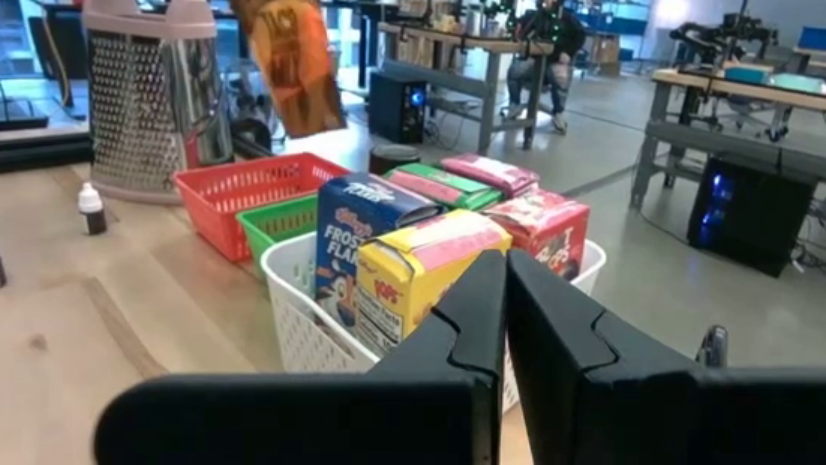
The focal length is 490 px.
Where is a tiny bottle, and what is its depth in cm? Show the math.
Location: (89, 197)
Opposite edges: (84, 183), (98, 232)
Size in the image = sqrt((98 - 84)**2 + (232 - 183)**2) = 51 px
Real size ~ 4.7 cm
Distance = focal length * real size / size in the image = 490 * 4.7 / 51 = 45.2 cm
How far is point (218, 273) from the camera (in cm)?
41.8
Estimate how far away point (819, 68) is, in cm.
313.2
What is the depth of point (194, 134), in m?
0.537
